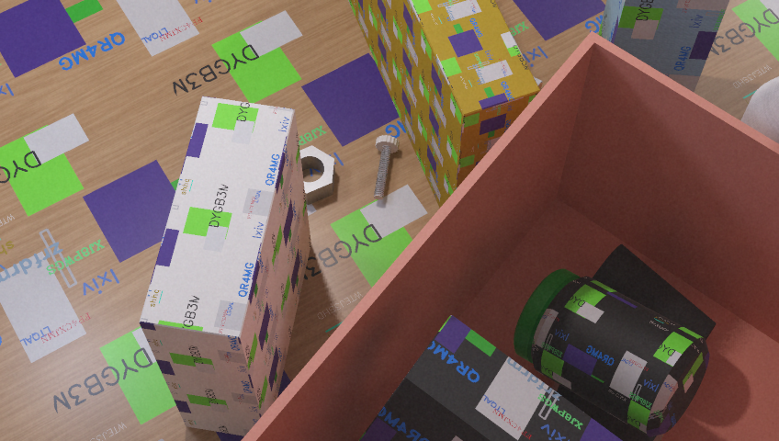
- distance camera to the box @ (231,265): 78.9cm
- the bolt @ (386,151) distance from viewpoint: 104.5cm
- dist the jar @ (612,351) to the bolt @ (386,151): 28.7cm
